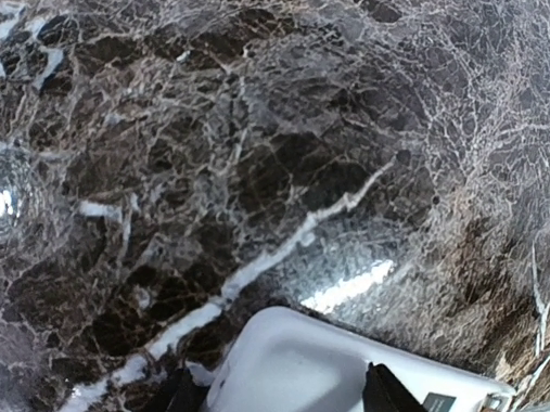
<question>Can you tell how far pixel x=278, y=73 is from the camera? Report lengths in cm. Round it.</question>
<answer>10 cm.</answer>
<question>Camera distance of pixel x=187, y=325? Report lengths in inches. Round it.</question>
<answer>4 in.</answer>
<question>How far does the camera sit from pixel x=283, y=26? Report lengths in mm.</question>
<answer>99 mm.</answer>
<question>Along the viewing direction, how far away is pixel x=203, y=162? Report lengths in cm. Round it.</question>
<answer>10 cm.</answer>
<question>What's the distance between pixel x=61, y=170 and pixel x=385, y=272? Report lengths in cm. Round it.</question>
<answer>10 cm.</answer>
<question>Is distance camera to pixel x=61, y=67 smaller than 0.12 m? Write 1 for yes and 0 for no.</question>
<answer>1</answer>
